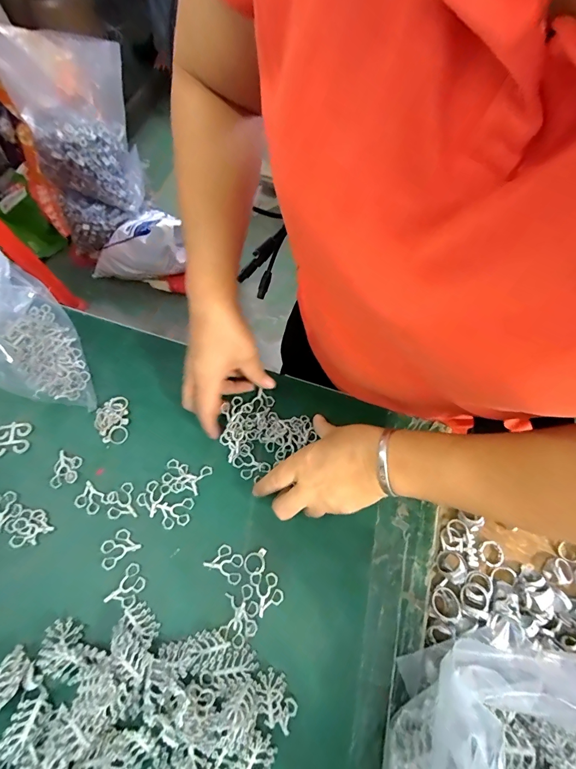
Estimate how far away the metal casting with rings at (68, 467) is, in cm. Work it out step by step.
Edge pixels: (65, 451), (54, 488)
True span ≈ 4.0 cm
Span in the image = √((65 − 54)² + (488 − 451)²) = 39 px
Focal length ≈ 350 px
Distance from the camera = focal length × true span ÷ span in the image = 350 × 4.0 ÷ 39 = 35.9 cm
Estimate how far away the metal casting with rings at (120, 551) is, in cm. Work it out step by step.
Edge pixels: (104, 570), (140, 543)
True span ≈ 4.1 cm
Span in the image = √((140 − 104)² + (570 − 543)²) = 45 px
Distance from the camera = focal length × true span ÷ span in the image = 350 × 4.1 ÷ 45 = 31.9 cm
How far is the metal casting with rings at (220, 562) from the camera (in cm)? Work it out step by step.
Edge pixels: (203, 562), (237, 585)
True span ≈ 3.8 cm
Span in the image = √((237 − 203)² + (585 − 562)²) = 41 px
Distance from the camera = focal length × true span ÷ span in the image = 350 × 3.8 ÷ 41 = 32.4 cm
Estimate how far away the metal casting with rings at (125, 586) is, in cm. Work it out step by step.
Edge pixels: (135, 562), (106, 603)
True span ≈ 4.4 cm
Span in the image = √((135 − 106)² + (603 − 562)²) = 50 px
Distance from the camera = focal length × true span ÷ span in the image = 350 × 4.4 ÷ 50 = 30.8 cm
